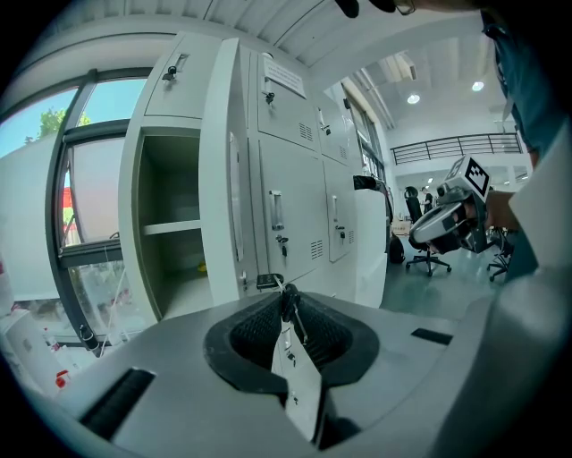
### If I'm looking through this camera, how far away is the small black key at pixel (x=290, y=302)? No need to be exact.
The small black key at pixel (x=290, y=302) sits about 98mm away.

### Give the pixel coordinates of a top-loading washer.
I can't see the top-loading washer here.

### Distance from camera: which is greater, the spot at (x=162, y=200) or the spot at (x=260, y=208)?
I think the spot at (x=162, y=200).

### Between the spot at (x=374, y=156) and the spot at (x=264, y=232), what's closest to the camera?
The spot at (x=264, y=232), it seems.

